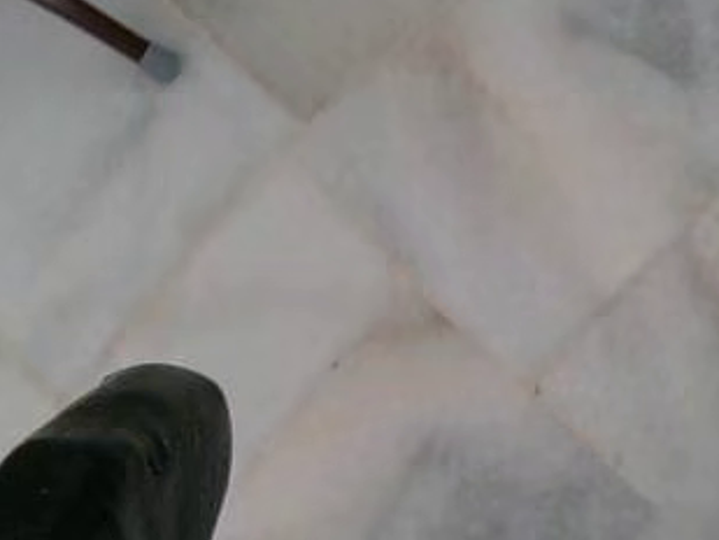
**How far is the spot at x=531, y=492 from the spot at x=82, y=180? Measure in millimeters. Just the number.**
425

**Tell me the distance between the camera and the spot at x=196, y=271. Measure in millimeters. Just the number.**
739

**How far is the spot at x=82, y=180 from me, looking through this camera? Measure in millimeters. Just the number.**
778

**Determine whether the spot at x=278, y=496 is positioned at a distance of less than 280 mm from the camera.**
No.

